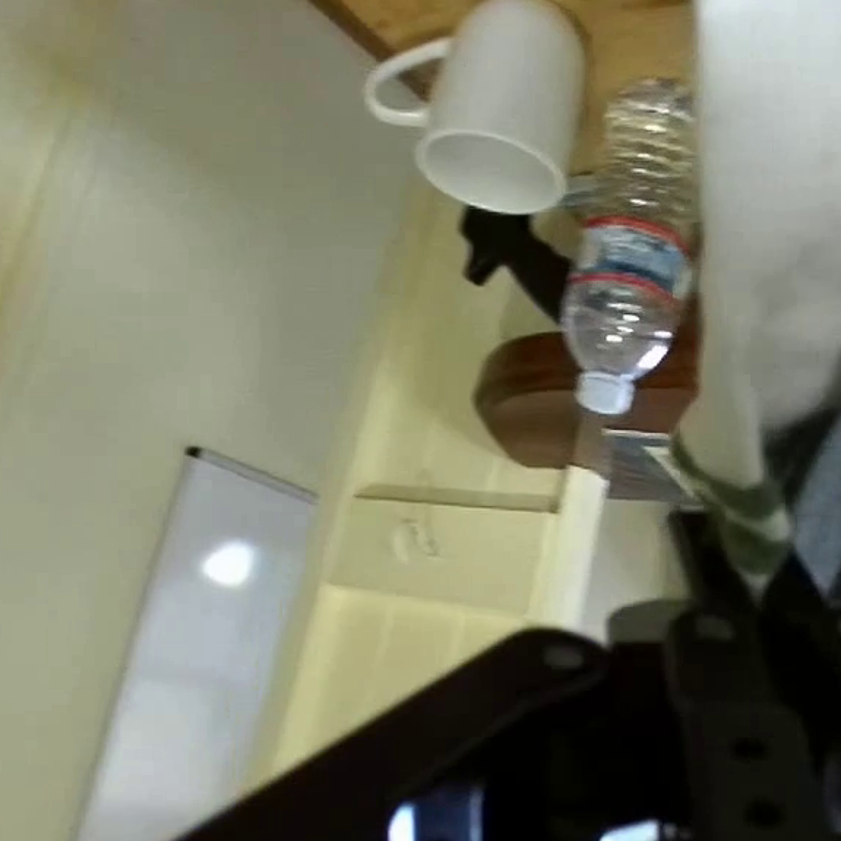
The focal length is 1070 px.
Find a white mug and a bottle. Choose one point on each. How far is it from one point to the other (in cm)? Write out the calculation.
White mug: at (499, 122), depth ≈ 54.5 cm
Bottle: at (629, 280), depth ≈ 58.6 cm
Difference across the image ≈ 10.1 cm
Depth difference = 58.6 - 54.5 = 4.1 cm
Distance = sqrt(difference across the image^2 + depth difference^2) = sqrt(10.1^2 + 4.1^2) = 10.9 cm
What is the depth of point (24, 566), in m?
1.59
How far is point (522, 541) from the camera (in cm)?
89.7
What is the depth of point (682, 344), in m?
0.67
